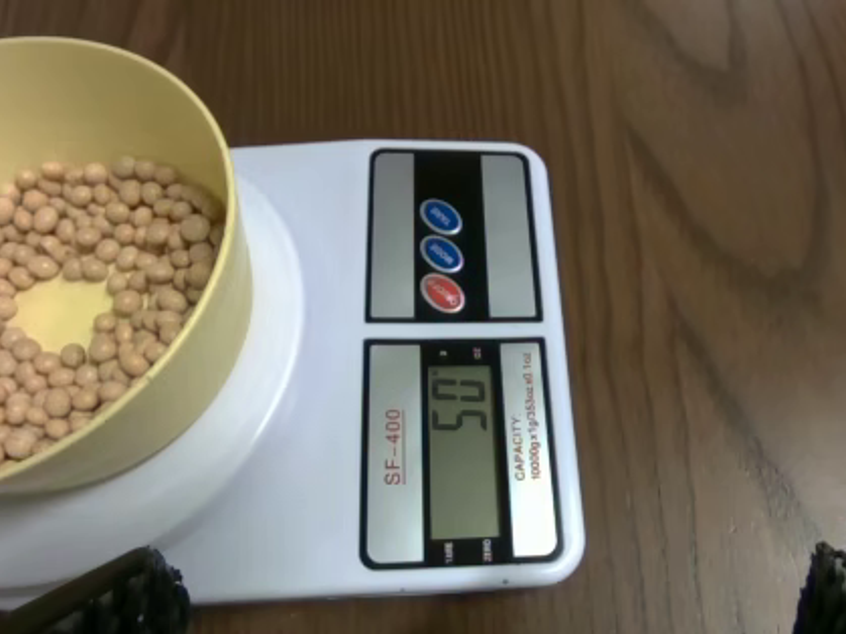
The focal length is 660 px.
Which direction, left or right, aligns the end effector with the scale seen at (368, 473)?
Left
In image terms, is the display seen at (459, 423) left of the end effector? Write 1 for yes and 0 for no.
1
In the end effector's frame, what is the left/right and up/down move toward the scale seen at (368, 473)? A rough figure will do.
4 cm left, 4 cm down
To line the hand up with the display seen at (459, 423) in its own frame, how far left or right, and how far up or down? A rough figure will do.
1 cm left, 3 cm down
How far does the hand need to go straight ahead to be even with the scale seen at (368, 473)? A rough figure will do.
8 cm
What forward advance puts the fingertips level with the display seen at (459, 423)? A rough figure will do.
10 cm
